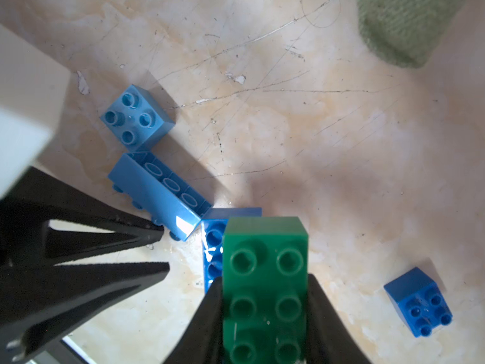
Does nudging the light blue square brick @ <135, 118> on its left side, as the camera sees it, move it farther or closer, relative to the dark blue square brick @ <417, 300>?
Closer

Towing the dark blue square brick @ <417, 300> and the green brick @ <265, 247> away from the lens together, is the green brick @ <265, 247> the trailing one?
Yes

Reading the scene left to right like a line of text, which comes first, the dark blue square brick @ <417, 300> or the light blue square brick @ <135, 118>?
The light blue square brick

With focus locked on the light blue square brick @ <135, 118>, does the green brick @ <265, 247> sit behind the focus or in front of the focus?
In front of the focus

With a dark bar growing down from the image's top, would the light blue square brick @ <135, 118> stay uncovered longer than the green brick @ <265, 247>?
No

